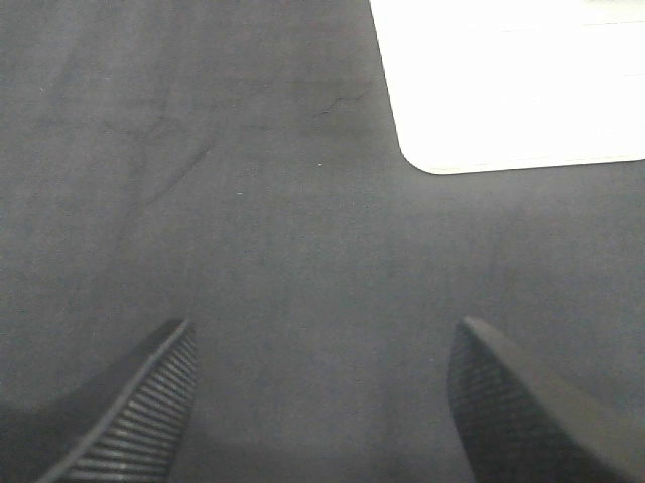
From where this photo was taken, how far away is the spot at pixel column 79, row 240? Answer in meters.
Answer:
0.377 m
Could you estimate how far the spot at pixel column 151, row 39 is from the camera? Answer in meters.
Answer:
0.501 m
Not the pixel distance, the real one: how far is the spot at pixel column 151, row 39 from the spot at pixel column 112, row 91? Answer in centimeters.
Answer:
7.5 cm
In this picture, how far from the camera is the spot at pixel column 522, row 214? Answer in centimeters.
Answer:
38.3 cm
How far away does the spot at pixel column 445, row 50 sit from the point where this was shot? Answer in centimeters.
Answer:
48.1 cm
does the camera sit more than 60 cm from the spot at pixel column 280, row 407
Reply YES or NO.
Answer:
NO
